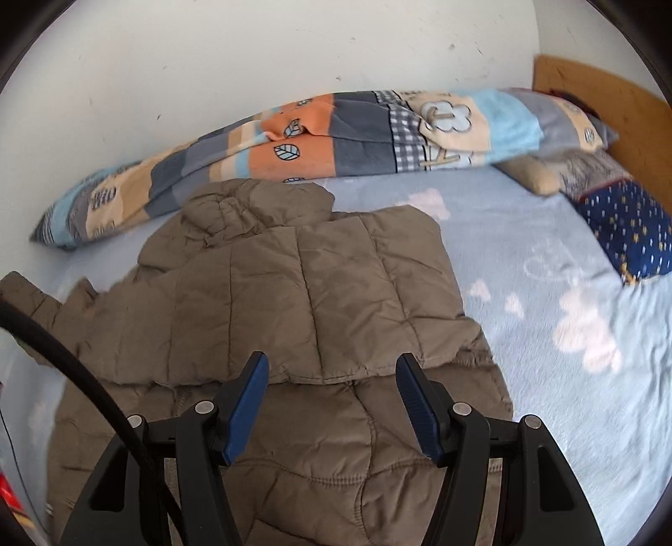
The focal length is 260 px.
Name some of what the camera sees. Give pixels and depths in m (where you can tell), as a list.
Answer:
- brown quilted puffer jacket (301, 294): 0.217 m
- bed (546, 357): 0.184 m
- rolled quilt (336, 135): 0.436 m
- wall (252, 63)
- headboard (609, 97)

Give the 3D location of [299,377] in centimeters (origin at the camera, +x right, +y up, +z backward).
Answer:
(-2.4, -6.3, -17.8)

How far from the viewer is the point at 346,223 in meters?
0.267

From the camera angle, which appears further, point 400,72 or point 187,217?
point 400,72

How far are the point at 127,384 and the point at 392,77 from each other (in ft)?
3.413

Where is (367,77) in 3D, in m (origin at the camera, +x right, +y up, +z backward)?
(0.120, 0.728, -0.662)

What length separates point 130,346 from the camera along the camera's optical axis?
7.83 inches

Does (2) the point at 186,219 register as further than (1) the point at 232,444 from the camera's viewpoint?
Yes

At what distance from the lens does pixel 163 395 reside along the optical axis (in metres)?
0.183

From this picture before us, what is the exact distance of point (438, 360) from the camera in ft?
0.577

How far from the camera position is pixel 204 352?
7.38 inches

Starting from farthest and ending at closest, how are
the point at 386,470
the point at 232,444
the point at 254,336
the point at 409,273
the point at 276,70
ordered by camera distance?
the point at 276,70
the point at 409,273
the point at 254,336
the point at 386,470
the point at 232,444

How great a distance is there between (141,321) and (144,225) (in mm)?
468

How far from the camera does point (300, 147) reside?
1.469 feet

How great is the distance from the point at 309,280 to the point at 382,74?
0.868 m

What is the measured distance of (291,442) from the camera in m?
0.148

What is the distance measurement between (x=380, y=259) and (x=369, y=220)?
58mm

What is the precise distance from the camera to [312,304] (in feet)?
0.693
